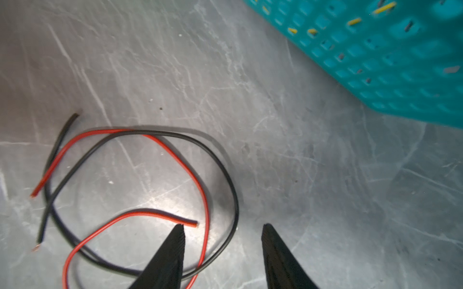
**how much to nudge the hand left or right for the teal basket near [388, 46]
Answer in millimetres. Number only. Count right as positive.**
67

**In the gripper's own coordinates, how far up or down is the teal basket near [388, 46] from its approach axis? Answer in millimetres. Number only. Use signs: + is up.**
91

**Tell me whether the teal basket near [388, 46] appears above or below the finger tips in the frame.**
above

